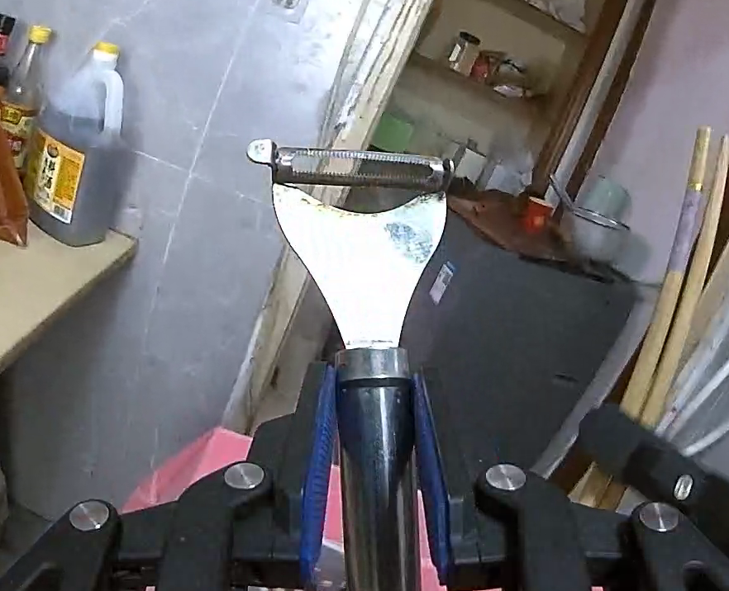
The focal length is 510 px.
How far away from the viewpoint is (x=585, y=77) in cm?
173.0

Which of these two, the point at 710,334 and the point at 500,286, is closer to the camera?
the point at 710,334

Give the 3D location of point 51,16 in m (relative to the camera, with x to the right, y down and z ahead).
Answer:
(-0.447, -0.381, 0.538)

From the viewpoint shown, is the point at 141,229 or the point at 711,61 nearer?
the point at 141,229

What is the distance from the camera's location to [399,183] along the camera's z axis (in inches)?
5.74

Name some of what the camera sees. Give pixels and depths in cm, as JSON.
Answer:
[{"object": "big jug", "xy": [79, 164], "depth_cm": 53.0}, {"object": "peeler", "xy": [364, 244], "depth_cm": 13.9}]

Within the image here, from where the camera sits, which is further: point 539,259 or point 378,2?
point 539,259

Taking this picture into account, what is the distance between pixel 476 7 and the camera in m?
1.77

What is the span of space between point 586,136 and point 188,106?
1.62 meters

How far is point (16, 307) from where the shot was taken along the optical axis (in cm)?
42.7

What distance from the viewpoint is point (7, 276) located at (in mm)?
456

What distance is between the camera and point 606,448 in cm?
13.9

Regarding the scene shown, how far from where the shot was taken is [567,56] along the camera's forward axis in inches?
71.70

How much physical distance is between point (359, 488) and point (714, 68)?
5.076 feet

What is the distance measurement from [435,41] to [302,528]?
6.722 feet

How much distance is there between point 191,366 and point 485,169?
1475 mm

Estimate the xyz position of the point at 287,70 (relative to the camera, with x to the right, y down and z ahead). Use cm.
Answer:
(-9.9, -28.4, 59.7)

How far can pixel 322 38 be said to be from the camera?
22.94 inches
